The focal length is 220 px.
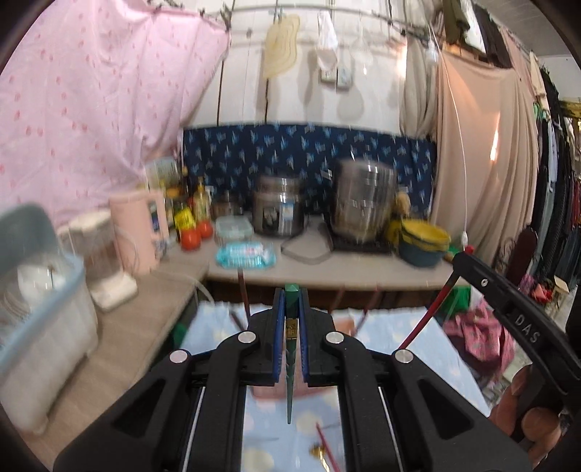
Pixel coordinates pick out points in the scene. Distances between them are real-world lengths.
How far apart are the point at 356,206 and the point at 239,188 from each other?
68.0 centimetres

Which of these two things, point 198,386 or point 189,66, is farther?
point 189,66

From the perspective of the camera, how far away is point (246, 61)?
998mm

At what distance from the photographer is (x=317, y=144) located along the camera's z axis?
1.084 metres

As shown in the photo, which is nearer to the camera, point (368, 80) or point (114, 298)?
point (114, 298)

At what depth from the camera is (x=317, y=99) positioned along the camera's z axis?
1092mm

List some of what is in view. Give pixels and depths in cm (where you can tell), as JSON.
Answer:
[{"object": "dish bin", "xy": [40, 305]}, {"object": "gold-ended utensil", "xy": [321, 452]}, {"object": "green chopstick", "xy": [289, 381]}, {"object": "pink kettle", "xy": [140, 225], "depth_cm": 54.8}]

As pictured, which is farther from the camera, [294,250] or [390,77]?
[390,77]

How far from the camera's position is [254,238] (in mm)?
959

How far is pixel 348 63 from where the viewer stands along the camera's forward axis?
995 mm

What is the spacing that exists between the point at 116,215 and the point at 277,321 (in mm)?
640

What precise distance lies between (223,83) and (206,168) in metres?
0.532

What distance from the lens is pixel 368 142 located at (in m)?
1.069

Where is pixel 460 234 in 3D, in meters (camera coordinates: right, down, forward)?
(1.066, -0.006, 1.110)

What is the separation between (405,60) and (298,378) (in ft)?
5.291

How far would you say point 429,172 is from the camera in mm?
1045

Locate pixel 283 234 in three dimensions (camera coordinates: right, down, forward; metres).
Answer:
(-0.034, -0.005, 0.973)

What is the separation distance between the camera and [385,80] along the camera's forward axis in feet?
3.372
